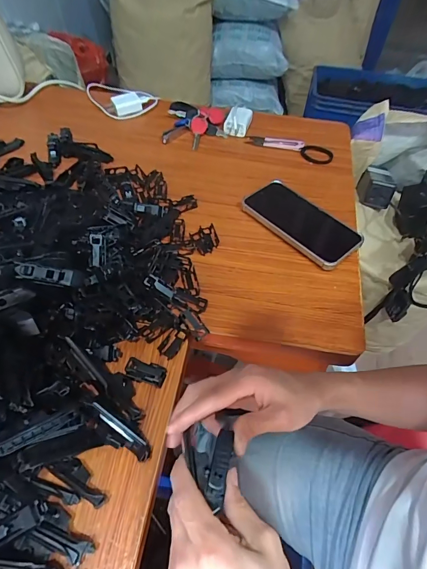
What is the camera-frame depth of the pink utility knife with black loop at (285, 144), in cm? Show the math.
Opposite edges: (249, 136), (332, 159)
Physical span across the line of sight ≈ 14.4 cm
Span in the image = √((332 - 249)² + (159 - 136)²) = 86 px
Focal length ≈ 360 px
Distance from the camera = focal length · physical span / span in the image = 360 · 14.4 / 86 = 60.3 cm
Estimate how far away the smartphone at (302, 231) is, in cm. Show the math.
Opposite edges: (255, 191), (348, 256)
Physical span across the line of sight ≈ 15.7 cm
Span in the image = √((348 - 255)² + (256 - 191)²) = 113 px
Distance from the camera = focal length · physical span / span in the image = 360 · 15.7 / 113 = 50.0 cm
